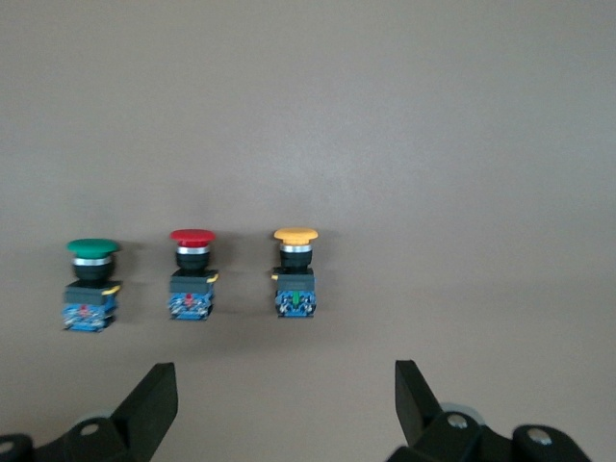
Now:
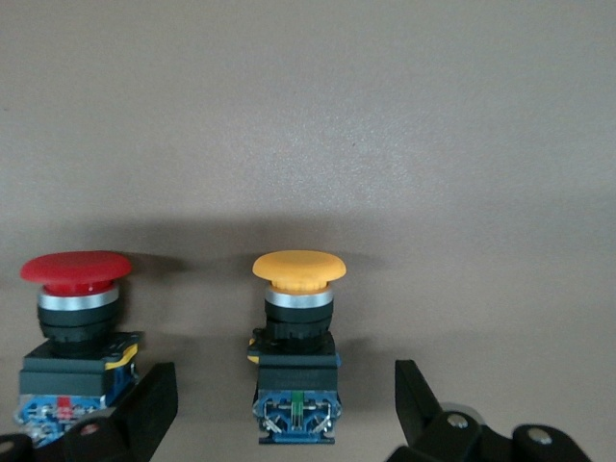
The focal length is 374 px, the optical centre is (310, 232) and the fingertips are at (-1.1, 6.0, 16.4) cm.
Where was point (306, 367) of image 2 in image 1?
[299, 280]
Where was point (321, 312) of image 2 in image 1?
[306, 254]
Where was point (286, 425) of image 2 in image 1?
[290, 308]
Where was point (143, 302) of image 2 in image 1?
[218, 255]
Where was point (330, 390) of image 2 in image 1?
[311, 291]
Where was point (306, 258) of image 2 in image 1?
[299, 230]
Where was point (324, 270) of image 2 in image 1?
[308, 234]
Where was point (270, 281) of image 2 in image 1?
[282, 240]
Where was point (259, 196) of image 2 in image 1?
[275, 201]
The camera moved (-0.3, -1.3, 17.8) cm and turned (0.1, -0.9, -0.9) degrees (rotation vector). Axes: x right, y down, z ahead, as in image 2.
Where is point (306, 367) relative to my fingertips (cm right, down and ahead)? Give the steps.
Match in image 1: (299, 280)
Lens distortion: small
Without the rotation = (299, 280) rotated by (-0.1, 0.9, 0.9) degrees = (304, 281)
Parallax in y = 281 - 367 = -86 px
Pixels from centre = 281 - 232 = 49 px
Depth = (focal length · move down - pixels from centre · move ahead) / parallax = (374 · (-1.3) - 49 · 17.8) / (-86) = (-486.2 - 872.2) / (-86) = -1358.4 / (-86) = 15.8 cm
Right of the camera = (x - centre x) · depth / focal length = (306 - 310) · 15.8 / 374 = -0.2 cm
Down from the camera = (y - centre y) · depth / focal length = (367 - 232) · 15.8 / 374 = 5.7 cm
From the fingertips = (right, down, depth) - fingertips = (-0.2, 5.7, 15.8) - (-1.1, 6.0, 16.4) = (0.9, -0.3, -0.6) cm
Between the fingers? yes
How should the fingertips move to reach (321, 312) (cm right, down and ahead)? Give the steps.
Match in image 1: (306, 254)
Lens distortion: small
Without the rotation = (306, 254) rotated by (-0.1, 0.9, 0.9) degrees = (312, 255)
Parallax in y = 255 - 312 = -57 px
Pixels from centre = 255 - 232 = 23 px
Depth = (focal length · move down - pixels from centre · move ahead) / parallax = (374 · (-1.3) - 23 · 17.8) / (-57) = (-486.2 - 409.4) / (-57) = -895.6 / (-57) = 15.7 cm
Right of the camera = (x - centre x) · depth / focal length = (321 - 310) · 15.7 / 374 = 0.5 cm
Down from the camera = (y - centre y) · depth / focal length = (312 - 232) · 15.7 / 374 = 3.4 cm
From the fingertips = (right, down, depth) - fingertips = (0.5, 3.4, 15.7) - (-1.1, 6.0, 16.4) = (1.6, -2.6, -0.7) cm
Between the fingers? no
